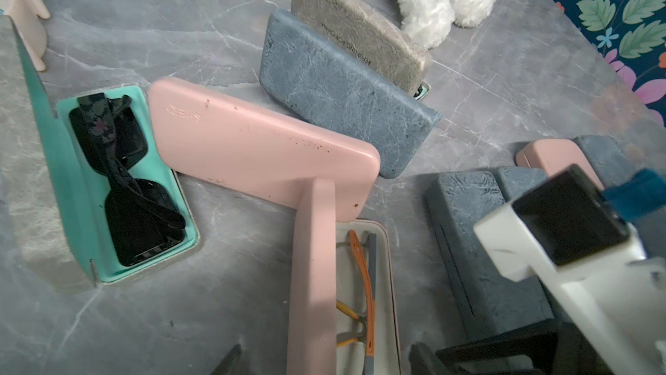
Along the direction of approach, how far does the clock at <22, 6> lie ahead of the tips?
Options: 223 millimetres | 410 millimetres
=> 223 millimetres
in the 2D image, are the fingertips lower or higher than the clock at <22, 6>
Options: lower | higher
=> lower
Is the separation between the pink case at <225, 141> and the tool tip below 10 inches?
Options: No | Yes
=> Yes
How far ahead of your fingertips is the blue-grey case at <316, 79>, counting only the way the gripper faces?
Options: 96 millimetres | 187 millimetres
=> 187 millimetres
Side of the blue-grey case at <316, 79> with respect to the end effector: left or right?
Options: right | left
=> left
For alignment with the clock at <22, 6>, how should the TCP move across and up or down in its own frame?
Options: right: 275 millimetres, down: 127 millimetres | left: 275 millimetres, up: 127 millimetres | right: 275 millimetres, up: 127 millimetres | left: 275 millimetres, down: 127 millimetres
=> left: 275 millimetres, up: 127 millimetres
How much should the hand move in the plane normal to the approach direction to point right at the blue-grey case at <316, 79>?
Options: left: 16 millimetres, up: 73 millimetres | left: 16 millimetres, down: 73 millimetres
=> left: 16 millimetres, up: 73 millimetres
